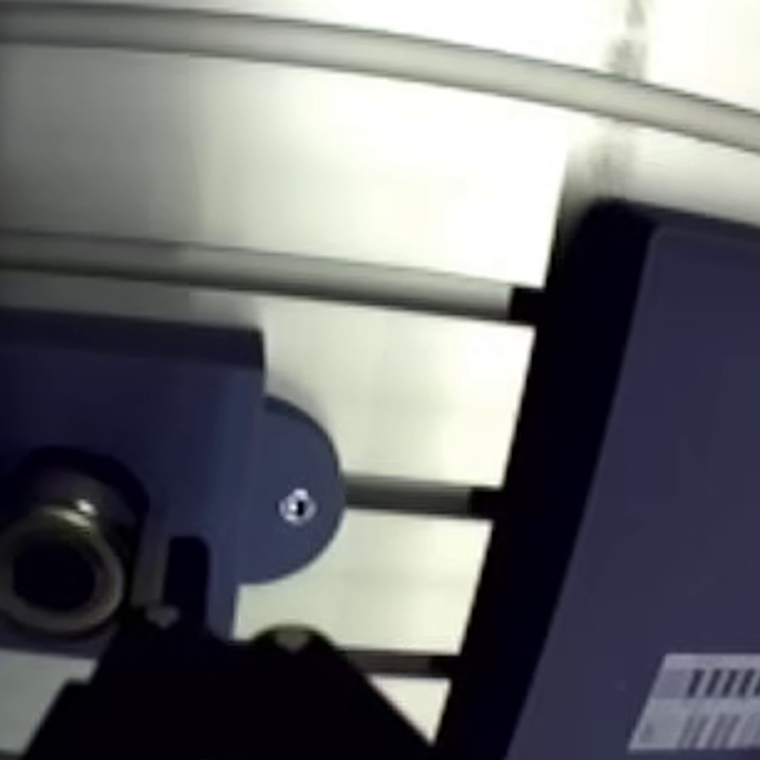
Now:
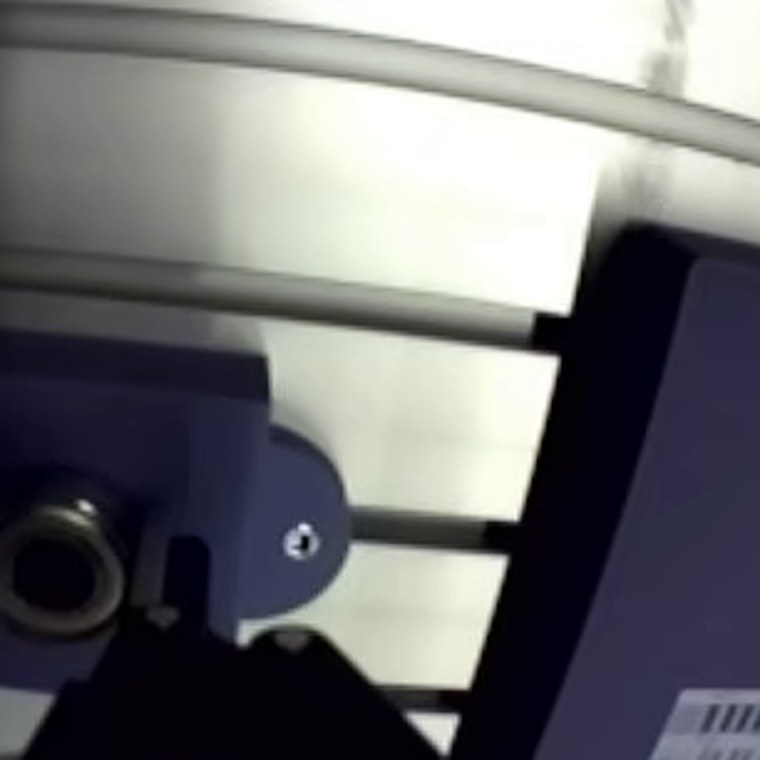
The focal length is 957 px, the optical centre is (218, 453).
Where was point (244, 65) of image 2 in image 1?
[230, 58]
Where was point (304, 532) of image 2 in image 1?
[300, 497]
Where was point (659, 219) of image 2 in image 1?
[625, 196]
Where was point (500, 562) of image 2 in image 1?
[485, 528]
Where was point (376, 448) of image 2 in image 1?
[366, 417]
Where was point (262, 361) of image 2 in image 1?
[257, 335]
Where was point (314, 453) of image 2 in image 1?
[308, 422]
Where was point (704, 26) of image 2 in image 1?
[663, 12]
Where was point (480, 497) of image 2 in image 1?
[464, 464]
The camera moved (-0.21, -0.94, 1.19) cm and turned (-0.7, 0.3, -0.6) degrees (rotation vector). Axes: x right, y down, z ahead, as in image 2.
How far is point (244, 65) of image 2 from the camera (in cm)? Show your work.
In image 1: (230, 58)
Lens distortion: too large to triangulate
Depth ≈ 16.9 cm
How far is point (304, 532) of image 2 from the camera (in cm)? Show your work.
In image 1: (300, 497)
Lens distortion: small
With the camera's turn undone = (300, 497) rotated by (0.7, -0.3, 0.6) degrees = (295, 486)
Disparity in y = 486 − 532 = -46 px
Pixels from centre = 486 − 453 = 33 px
Depth = (focal length × move down − pixels from centre × move ahead) ÷ disparity = (957 × (-0.94) − 33 × 1.19) ÷ (-46) = (-899.58 − 39.27) ÷ (-46) = -938.85 ÷ (-46) = 20.4 cm
